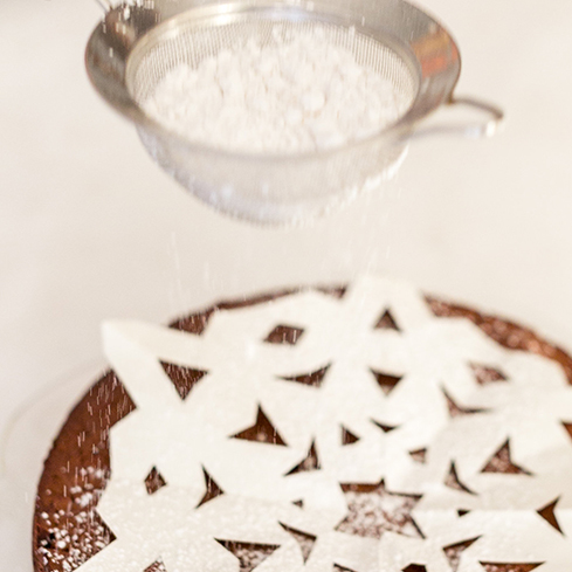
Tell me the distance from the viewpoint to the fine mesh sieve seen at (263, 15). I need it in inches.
22.8 inches
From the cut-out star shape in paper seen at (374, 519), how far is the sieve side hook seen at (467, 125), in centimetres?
14.5 centimetres
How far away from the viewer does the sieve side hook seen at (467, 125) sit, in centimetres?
53.7 centimetres
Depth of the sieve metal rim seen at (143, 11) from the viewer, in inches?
21.8 inches
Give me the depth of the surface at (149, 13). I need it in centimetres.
55.5 centimetres
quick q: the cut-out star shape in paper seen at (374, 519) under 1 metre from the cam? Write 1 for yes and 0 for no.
1
